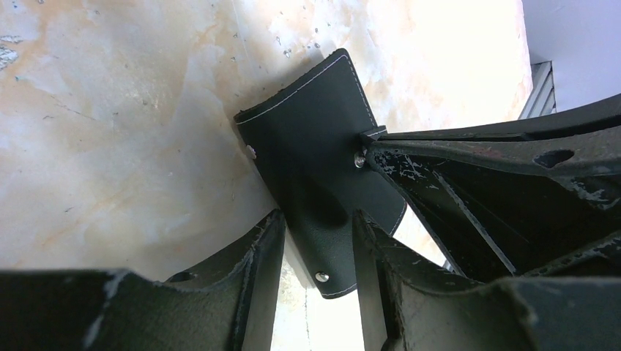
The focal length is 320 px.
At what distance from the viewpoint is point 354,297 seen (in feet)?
0.652

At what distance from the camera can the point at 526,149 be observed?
10.0cm

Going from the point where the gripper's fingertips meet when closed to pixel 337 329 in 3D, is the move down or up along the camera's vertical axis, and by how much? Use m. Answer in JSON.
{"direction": "down", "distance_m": 0.074}

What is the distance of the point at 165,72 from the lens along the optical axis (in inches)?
4.56

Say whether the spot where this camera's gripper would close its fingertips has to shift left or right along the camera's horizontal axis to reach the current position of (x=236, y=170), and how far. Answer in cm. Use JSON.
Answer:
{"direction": "left", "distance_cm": 3.4}

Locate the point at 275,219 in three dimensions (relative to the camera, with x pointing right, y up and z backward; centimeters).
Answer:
(-1.6, -1.8, -12.8)

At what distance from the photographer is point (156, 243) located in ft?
0.386

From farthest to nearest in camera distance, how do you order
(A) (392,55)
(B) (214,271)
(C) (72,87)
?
(A) (392,55), (C) (72,87), (B) (214,271)

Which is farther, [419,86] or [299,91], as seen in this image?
[419,86]

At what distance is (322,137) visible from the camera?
0.491 feet

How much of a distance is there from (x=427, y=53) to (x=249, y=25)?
15.4 cm

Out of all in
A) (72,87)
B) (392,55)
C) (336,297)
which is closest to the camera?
(72,87)

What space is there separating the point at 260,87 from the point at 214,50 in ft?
0.081

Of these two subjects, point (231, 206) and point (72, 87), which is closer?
point (72, 87)

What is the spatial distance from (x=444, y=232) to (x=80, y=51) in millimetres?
151

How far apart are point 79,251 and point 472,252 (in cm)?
14.7

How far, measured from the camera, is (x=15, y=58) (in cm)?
8.9

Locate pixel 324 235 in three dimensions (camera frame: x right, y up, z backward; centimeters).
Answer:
(0.4, -2.9, -15.5)

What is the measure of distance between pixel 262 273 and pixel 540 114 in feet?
1.667

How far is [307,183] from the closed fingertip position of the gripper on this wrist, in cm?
1.7

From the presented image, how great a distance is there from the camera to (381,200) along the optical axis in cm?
18.2

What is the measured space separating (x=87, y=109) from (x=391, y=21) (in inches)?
7.12

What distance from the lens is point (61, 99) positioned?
0.096 meters

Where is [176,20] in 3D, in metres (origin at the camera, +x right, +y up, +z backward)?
(-0.052, 0.058, -0.117)

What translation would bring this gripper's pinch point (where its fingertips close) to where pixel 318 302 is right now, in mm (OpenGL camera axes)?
(1, -52, -29)

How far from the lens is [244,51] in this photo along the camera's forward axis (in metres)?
0.137

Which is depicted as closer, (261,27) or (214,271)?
(214,271)
